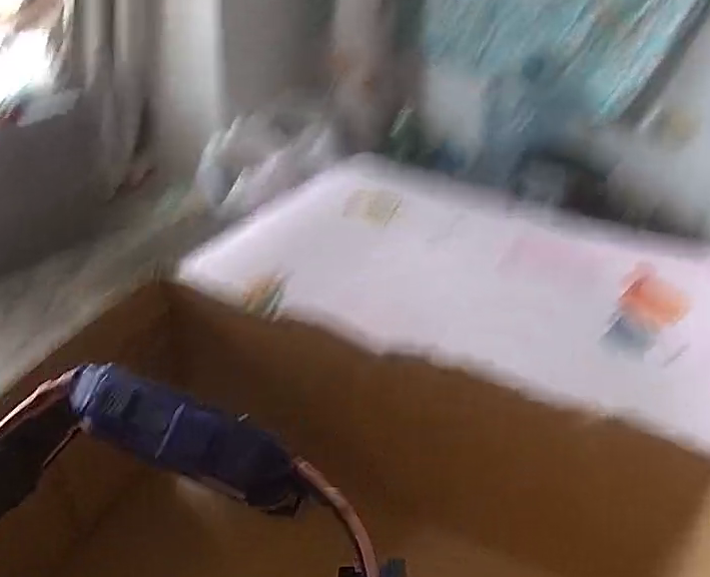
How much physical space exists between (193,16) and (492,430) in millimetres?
1643

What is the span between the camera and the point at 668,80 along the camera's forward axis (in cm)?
166.2

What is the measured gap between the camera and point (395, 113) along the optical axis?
201.2 centimetres

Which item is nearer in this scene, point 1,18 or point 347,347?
point 347,347

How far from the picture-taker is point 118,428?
117 mm

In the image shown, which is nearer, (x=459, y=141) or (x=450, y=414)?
(x=450, y=414)

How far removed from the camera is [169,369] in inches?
13.51

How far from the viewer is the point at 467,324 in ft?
1.619

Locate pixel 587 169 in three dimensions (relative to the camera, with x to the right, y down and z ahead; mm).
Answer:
(642, -358, 1635)

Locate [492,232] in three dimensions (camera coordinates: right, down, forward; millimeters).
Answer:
(142, -62, 638)

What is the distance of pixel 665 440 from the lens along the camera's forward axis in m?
0.236

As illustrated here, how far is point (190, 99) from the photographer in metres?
1.732

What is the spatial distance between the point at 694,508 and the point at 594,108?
182.3 cm

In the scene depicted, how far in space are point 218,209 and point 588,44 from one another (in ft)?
3.995

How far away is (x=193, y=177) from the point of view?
1.866 m

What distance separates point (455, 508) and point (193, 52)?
1647 millimetres

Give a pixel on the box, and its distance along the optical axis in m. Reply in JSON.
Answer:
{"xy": [472, 514], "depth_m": 0.305}

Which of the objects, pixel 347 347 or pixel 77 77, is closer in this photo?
pixel 347 347
